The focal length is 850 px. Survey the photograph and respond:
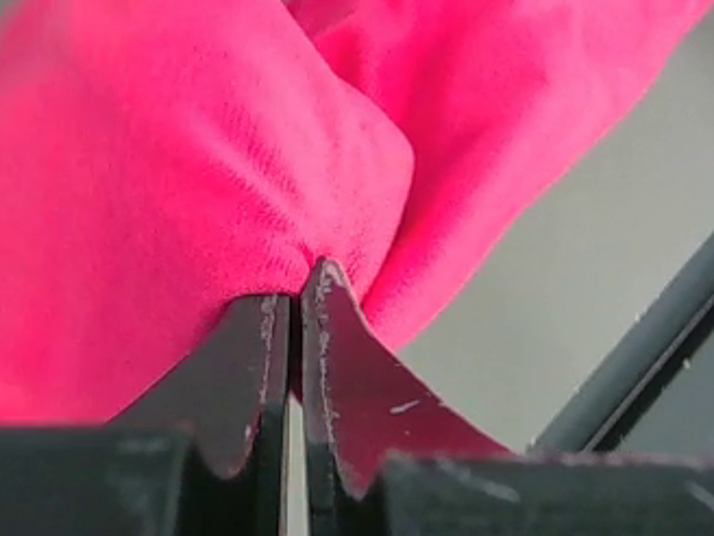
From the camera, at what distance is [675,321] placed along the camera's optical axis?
0.52 m

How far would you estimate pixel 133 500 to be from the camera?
35 mm

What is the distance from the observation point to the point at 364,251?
15.7cm

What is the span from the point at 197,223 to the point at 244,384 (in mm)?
56

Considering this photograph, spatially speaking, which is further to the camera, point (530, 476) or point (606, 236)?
point (606, 236)

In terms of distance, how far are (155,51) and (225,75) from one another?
1.7 centimetres

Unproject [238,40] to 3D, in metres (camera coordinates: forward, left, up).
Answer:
(0.153, 0.022, 0.042)

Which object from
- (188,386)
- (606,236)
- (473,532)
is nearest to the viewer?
(473,532)

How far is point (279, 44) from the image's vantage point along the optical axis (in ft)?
0.51

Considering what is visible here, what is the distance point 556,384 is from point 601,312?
49 mm

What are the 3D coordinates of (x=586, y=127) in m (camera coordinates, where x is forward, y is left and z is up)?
(0.216, -0.057, 0.036)

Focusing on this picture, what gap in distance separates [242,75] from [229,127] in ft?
0.04

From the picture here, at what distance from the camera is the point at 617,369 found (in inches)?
19.92

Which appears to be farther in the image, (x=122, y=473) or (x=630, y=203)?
(x=630, y=203)

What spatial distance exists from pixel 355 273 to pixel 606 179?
1.206 ft

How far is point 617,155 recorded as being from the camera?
0.49 metres

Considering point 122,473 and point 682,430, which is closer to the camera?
point 122,473

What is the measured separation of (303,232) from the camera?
0.460 feet

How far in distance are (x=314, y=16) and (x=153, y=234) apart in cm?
9.6

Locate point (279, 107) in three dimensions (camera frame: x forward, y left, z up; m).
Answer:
(0.148, 0.014, 0.028)

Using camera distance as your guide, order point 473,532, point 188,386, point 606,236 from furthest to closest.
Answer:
point 606,236
point 188,386
point 473,532

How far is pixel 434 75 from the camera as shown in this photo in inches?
8.16

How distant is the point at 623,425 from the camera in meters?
0.51
